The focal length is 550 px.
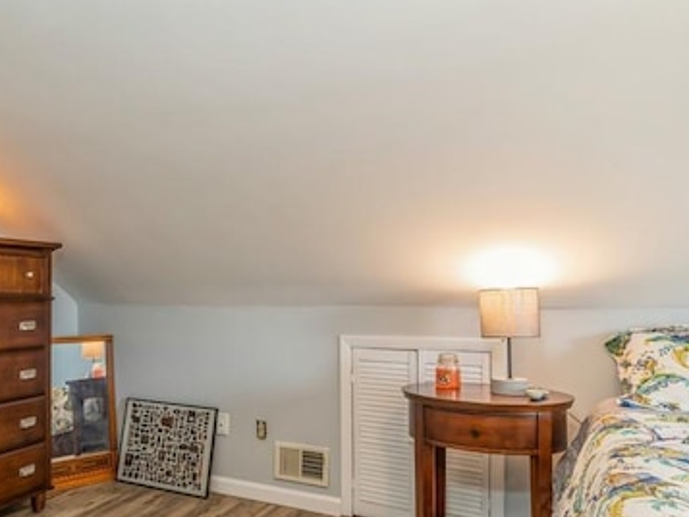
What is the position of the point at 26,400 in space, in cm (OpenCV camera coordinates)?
(-148, 66, 236)

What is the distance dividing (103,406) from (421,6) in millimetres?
2658

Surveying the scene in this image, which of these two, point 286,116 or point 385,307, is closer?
point 286,116

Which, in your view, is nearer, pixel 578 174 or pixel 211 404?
pixel 578 174

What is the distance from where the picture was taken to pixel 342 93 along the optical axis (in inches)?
69.4

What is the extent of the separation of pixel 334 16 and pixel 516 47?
49 cm

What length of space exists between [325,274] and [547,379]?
103 cm

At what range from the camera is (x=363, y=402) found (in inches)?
102

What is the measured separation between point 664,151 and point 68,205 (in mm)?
2382

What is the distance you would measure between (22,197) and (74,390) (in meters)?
1.11

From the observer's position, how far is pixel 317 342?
2.73 meters

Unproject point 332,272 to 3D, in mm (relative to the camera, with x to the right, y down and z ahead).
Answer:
(-62, 73, 2506)

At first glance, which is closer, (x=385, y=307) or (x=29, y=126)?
(x=29, y=126)

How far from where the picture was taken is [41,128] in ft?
7.03

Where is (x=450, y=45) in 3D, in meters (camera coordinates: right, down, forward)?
(0.28, -0.57, 1.60)

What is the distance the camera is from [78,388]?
2.95 m

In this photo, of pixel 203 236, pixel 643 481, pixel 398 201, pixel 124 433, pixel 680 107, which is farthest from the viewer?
pixel 124 433

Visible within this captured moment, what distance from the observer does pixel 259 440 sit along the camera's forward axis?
2.79 metres

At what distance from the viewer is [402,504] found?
248 centimetres

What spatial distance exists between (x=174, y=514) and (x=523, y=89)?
2.32 meters

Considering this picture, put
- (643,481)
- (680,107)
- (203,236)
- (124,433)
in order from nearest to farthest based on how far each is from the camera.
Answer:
(643,481)
(680,107)
(203,236)
(124,433)

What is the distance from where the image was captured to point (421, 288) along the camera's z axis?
2.45 meters

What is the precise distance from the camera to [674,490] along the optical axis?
1154mm
